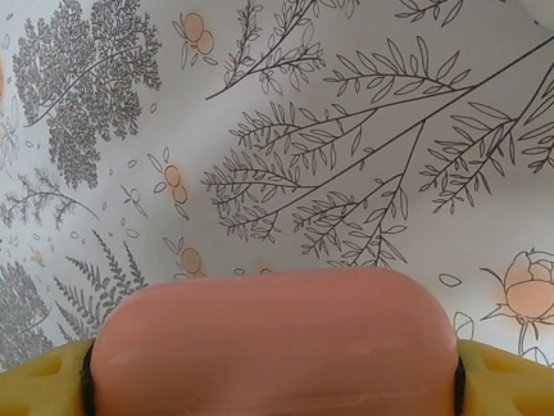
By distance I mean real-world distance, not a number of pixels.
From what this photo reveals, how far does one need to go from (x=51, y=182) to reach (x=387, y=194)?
20.7 cm

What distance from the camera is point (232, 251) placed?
0.641 feet

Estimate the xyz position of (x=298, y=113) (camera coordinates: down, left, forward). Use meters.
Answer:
(-0.030, -0.007, 0.156)

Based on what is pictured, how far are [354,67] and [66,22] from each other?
153 millimetres

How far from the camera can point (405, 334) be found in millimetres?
77

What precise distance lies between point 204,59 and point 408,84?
7.8cm

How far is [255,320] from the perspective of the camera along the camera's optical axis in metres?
0.078

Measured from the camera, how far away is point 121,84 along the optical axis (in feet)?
0.690

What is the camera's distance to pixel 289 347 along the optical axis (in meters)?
0.076

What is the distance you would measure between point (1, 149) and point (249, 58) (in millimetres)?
221

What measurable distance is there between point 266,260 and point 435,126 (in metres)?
0.082

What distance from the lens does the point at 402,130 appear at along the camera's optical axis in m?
0.136

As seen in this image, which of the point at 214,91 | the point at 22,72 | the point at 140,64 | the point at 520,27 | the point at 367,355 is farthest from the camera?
the point at 22,72

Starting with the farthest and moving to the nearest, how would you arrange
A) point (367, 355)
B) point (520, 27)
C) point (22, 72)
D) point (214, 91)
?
point (22, 72), point (214, 91), point (520, 27), point (367, 355)

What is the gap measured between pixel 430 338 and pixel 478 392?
0.011 metres

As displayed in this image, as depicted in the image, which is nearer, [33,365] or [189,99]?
[33,365]

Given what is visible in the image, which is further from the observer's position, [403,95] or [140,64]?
[140,64]

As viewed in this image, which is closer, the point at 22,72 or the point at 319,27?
the point at 319,27

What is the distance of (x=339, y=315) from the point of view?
78mm

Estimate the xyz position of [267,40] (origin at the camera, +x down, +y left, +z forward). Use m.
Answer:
(-0.053, 0.003, 0.155)

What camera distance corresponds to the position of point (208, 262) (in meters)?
0.207

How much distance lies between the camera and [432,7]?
0.395 feet

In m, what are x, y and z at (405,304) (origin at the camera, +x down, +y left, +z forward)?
(0.015, -0.020, 0.079)
